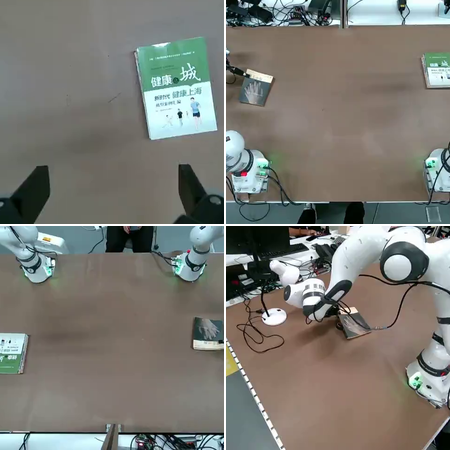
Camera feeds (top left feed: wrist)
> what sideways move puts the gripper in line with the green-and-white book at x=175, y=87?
Right 12.8 cm.
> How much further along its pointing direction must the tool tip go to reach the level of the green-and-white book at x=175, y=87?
About 40.7 cm.
